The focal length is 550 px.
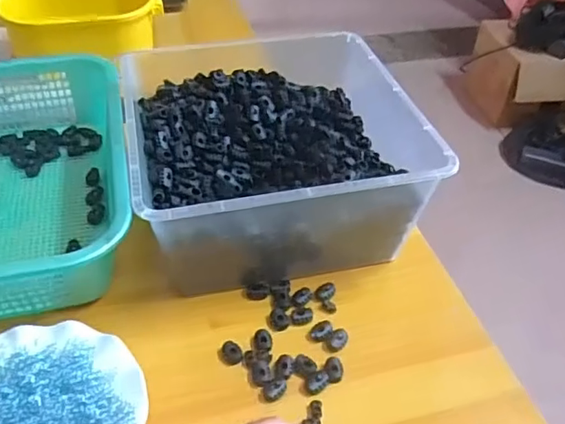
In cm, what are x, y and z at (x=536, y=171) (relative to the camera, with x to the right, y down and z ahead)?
(70.1, -11.3, 153.1)

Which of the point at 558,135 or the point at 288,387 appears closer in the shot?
the point at 288,387

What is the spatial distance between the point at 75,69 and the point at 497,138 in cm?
129.0

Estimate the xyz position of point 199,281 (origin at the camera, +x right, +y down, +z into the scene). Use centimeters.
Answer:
(-8.6, 7.3, 56.9)

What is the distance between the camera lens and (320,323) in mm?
538

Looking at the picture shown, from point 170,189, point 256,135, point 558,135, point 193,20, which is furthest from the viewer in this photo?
point 558,135

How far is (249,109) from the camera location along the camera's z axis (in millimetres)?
651

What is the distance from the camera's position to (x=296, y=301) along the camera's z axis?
1.826 feet

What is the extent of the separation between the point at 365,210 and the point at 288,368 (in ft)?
0.554

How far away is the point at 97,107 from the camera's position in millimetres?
739

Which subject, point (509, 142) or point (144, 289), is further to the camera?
point (509, 142)

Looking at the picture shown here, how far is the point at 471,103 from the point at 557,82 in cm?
29.7

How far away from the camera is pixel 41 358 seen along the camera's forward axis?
47.9 centimetres

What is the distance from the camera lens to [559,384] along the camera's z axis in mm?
1762

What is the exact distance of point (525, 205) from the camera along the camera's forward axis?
1681mm

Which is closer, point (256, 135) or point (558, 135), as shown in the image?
point (256, 135)

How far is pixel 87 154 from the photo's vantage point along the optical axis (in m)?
0.715

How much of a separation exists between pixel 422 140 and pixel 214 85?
256 millimetres

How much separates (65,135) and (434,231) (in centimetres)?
143.7

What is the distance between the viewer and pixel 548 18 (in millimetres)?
1519

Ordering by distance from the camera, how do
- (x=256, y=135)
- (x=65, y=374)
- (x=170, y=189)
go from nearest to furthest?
(x=65, y=374) → (x=170, y=189) → (x=256, y=135)

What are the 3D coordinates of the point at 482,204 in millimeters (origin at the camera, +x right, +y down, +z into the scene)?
(640, -25, 1772)

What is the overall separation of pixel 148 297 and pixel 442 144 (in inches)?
13.23
